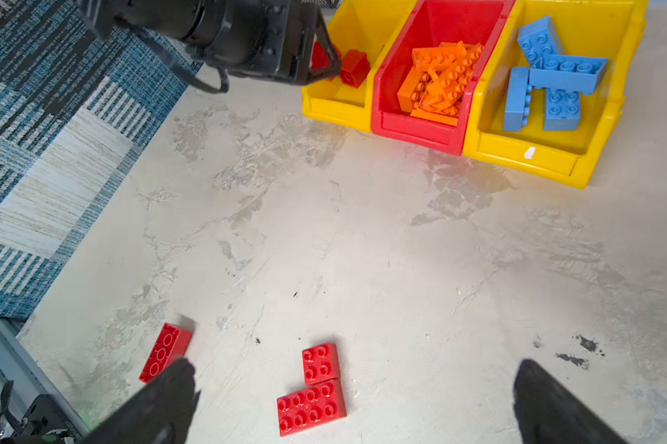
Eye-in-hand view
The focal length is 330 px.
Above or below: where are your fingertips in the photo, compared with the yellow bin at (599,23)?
The fingertips appear below the yellow bin at (599,23) in the photo.
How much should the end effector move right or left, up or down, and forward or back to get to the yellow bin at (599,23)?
It's 26.3 centimeters right, 8.8 centimeters up and 32.0 centimeters forward.
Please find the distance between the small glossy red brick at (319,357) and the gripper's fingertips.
I'd put it at 26.1 centimeters.
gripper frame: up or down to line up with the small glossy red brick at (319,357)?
In the tool frame, pointing straight at the small glossy red brick at (319,357) requires the gripper to move down.
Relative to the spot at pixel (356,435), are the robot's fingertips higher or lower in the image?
The robot's fingertips are higher in the image.
